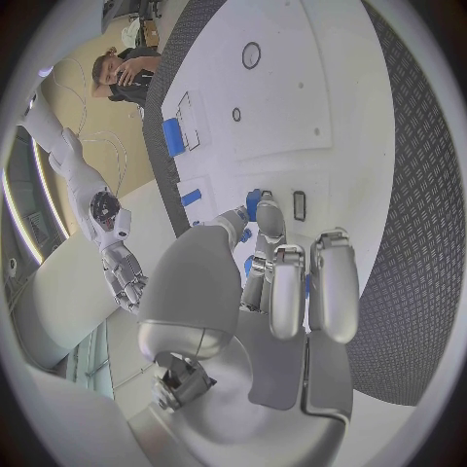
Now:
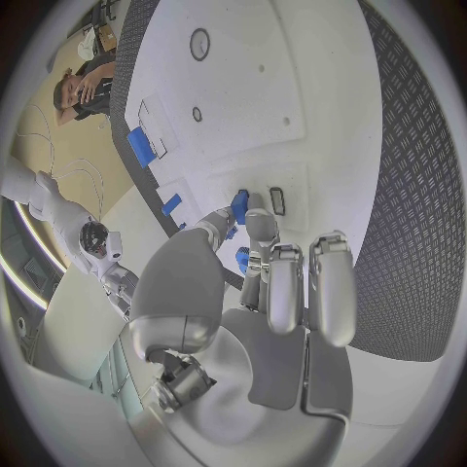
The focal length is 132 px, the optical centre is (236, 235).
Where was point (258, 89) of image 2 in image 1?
[295, 102]
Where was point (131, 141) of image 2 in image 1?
[165, 129]
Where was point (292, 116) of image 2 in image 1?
[322, 128]
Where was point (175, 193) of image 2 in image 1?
[197, 187]
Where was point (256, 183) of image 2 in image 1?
[281, 185]
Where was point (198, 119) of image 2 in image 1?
[237, 119]
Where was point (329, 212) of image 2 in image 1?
[346, 223]
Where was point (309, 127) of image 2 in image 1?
[335, 140]
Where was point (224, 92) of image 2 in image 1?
[265, 99]
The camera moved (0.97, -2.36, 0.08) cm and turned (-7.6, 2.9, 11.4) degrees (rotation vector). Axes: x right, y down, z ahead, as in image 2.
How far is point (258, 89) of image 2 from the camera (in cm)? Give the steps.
Same point in image 1: (295, 102)
Lens distortion: too large to triangulate
Depth ≈ 6.4 cm
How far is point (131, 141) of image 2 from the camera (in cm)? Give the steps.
Same point in image 1: (165, 129)
Lens distortion: too large to triangulate
Depth ≈ 16.7 cm
